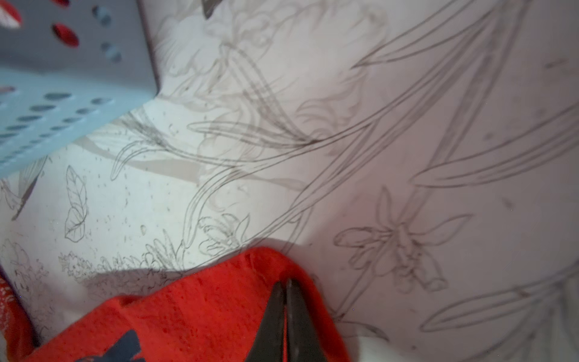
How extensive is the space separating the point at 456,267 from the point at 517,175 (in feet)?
0.109

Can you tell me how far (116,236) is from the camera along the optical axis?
0.494ft

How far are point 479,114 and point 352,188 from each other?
4.5 cm

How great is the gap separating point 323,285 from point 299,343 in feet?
0.108

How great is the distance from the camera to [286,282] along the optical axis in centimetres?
9.2

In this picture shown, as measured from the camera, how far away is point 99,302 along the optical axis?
173 millimetres

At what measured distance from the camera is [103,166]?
14.6 centimetres

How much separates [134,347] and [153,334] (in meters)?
0.022

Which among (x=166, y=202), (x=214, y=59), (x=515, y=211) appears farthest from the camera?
(x=166, y=202)

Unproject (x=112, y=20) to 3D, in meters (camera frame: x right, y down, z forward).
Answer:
(-0.080, -0.068, 0.095)

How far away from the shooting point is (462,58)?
0.064m

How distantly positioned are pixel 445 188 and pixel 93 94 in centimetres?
14.8

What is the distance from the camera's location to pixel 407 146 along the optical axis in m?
0.073

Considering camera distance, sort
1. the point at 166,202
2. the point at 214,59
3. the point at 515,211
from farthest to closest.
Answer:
the point at 166,202
the point at 214,59
the point at 515,211

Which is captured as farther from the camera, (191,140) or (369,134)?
(191,140)

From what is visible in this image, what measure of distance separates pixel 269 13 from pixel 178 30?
2.08 inches

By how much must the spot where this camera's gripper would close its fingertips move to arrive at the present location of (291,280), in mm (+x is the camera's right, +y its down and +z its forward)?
(2, -8, -3)

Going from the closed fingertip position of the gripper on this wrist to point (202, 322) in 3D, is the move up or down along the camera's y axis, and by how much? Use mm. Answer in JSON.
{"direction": "down", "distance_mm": 28}

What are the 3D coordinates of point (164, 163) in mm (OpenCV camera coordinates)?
(-71, -8, 122)

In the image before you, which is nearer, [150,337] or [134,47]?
[134,47]

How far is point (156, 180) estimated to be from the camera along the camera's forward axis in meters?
0.126

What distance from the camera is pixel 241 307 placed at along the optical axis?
0.352 ft

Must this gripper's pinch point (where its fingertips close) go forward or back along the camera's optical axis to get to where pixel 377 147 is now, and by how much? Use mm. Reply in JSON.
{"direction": "back", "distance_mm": 19}

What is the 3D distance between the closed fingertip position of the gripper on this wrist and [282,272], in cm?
0.9

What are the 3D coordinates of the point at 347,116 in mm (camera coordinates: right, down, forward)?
(25, -22, 79)

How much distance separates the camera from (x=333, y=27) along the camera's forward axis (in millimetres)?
77
